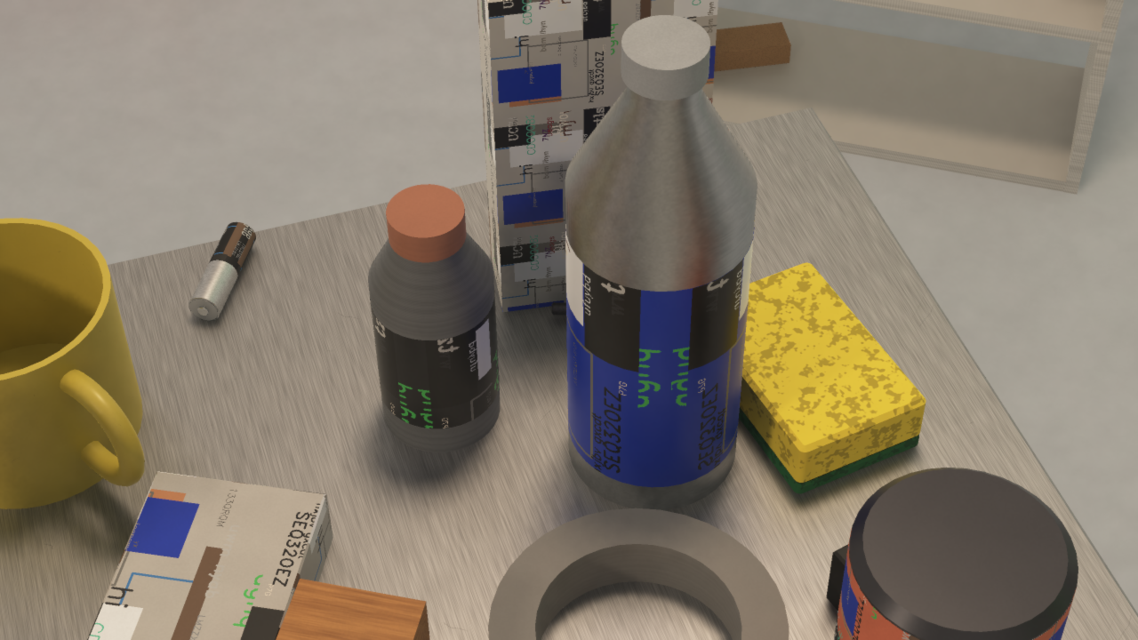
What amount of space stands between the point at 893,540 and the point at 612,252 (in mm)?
141

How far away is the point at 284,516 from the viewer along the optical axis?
74.7 centimetres

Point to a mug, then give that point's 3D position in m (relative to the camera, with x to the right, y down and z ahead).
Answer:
(69, 381), at (-0.191, 0.024, 0.746)

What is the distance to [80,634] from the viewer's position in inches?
29.32

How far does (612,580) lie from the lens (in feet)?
2.484

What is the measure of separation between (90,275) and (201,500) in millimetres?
113

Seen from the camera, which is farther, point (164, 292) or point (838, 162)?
point (838, 162)

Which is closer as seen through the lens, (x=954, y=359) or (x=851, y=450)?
(x=851, y=450)

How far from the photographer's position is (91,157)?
237.4cm

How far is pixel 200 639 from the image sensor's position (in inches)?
27.86

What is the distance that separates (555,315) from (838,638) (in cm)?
24.5

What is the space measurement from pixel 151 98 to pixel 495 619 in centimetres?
184.5

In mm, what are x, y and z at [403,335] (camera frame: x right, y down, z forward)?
(-65, 6, 758)

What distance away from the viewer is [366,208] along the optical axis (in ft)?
2.983

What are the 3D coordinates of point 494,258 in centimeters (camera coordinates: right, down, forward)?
(-3.3, -2.7, 86.5)

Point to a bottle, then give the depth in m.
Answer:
(658,279), 0.689 m

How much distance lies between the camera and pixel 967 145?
2352 millimetres

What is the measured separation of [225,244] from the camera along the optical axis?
87.3 centimetres

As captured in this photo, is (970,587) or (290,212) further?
(290,212)
